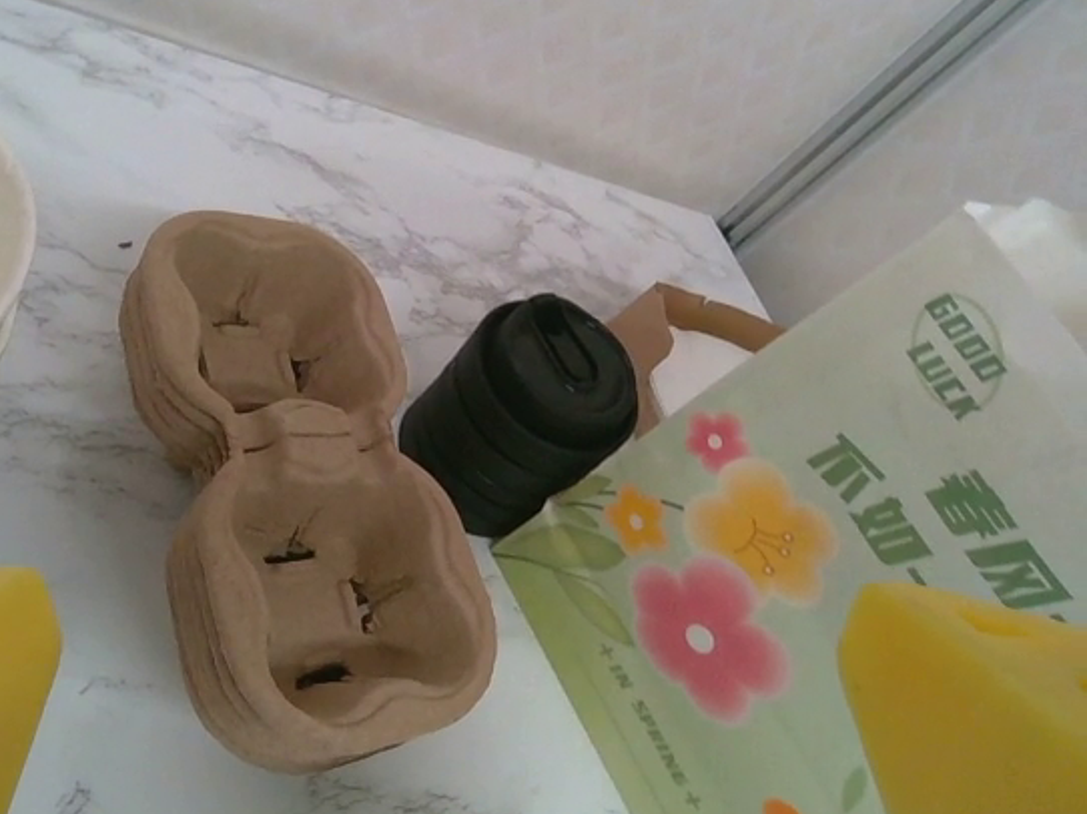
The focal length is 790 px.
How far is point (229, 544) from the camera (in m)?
0.248
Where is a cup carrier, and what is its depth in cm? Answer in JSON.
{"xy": [295, 496], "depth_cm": 28.3}
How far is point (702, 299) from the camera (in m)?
0.580
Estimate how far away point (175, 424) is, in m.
0.282
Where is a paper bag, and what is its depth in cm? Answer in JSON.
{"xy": [747, 596], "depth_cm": 30.5}
